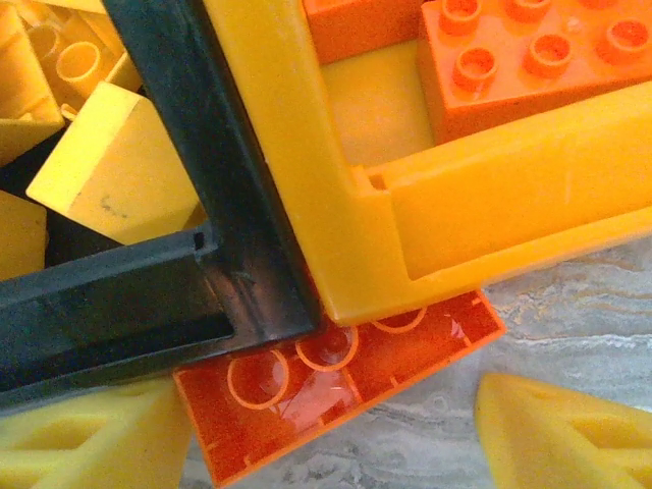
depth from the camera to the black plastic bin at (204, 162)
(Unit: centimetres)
About 5.6 centimetres.
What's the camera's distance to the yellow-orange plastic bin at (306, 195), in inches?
About 2.3 inches.
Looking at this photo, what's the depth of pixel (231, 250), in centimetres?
About 6.1 centimetres.
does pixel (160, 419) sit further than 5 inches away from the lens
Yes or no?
No.
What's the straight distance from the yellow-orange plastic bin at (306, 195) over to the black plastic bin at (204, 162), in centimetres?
About 1.5 centimetres.
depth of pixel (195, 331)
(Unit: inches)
About 2.7 inches.
